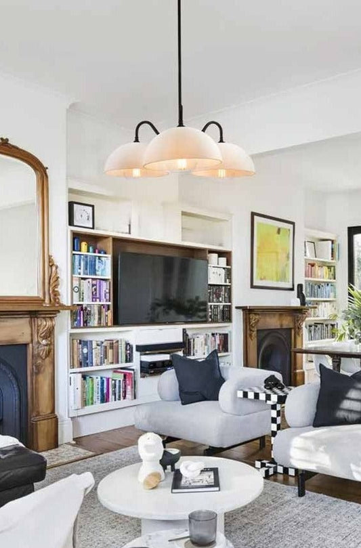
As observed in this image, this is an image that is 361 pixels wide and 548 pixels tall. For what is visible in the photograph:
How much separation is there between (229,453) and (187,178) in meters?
3.12

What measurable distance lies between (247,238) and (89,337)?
102 inches

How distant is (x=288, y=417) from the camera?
3.57 m

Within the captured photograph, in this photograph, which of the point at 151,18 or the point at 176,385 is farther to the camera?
the point at 176,385

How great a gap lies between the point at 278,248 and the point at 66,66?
4.12m

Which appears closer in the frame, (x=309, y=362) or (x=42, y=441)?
(x=42, y=441)

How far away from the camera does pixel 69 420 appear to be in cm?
479

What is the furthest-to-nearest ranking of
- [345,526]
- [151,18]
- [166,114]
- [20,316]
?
[166,114], [20,316], [151,18], [345,526]

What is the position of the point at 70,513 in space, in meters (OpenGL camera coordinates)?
(-0.28, -0.61, -1.41)

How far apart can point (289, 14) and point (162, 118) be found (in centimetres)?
210

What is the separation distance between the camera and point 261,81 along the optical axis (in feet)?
14.5

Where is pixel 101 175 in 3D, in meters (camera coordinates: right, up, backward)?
(-0.76, 0.95, -5.36)

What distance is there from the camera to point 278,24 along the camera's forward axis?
11.6 feet

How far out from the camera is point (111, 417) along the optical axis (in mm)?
5281

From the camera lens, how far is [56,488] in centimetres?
138

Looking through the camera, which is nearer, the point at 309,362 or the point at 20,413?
the point at 20,413

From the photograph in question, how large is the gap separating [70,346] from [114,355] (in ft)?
1.79

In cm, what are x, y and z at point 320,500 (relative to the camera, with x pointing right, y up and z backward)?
(82, -133, -324)

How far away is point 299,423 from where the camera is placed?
3.53 meters

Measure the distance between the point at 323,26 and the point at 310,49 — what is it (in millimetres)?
325

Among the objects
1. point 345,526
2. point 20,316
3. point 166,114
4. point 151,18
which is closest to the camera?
point 345,526

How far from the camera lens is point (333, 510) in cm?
309

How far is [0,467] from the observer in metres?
2.71
